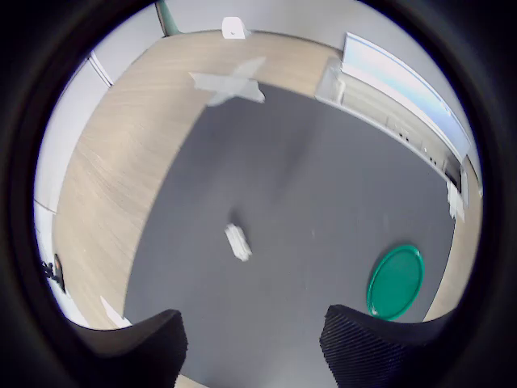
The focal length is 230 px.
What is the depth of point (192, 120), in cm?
24.5
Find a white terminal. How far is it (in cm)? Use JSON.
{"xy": [238, 242], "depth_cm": 19.0}
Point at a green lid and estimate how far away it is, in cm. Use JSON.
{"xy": [394, 283], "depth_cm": 18.0}
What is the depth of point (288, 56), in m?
0.259
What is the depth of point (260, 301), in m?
0.195
